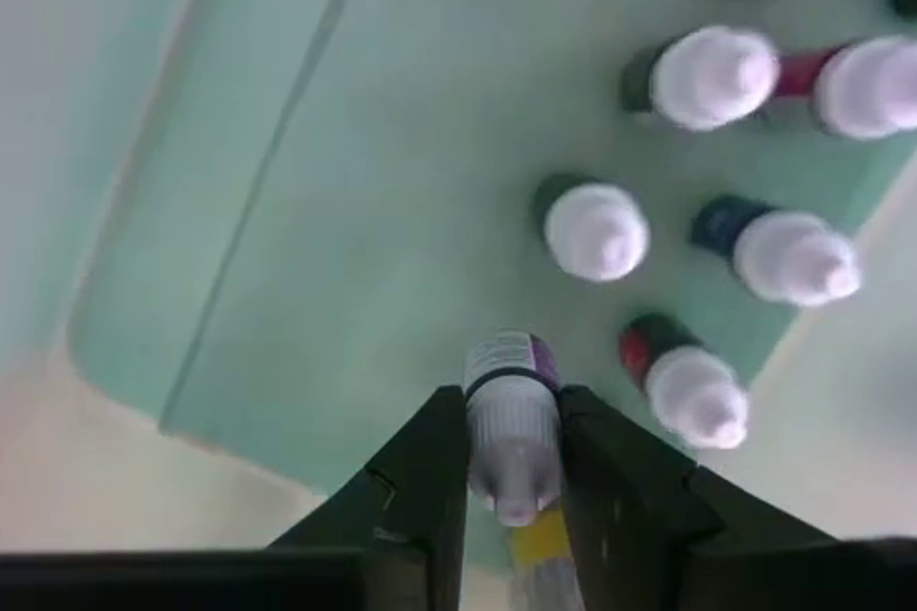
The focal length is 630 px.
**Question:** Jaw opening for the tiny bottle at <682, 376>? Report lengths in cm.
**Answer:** 1.8 centimeters

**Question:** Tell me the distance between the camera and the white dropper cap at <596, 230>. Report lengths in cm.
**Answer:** 11.5 centimeters

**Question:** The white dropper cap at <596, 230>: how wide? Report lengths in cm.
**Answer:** 1.8 centimeters

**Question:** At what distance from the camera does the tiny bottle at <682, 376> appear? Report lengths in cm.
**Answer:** 13.1 centimeters

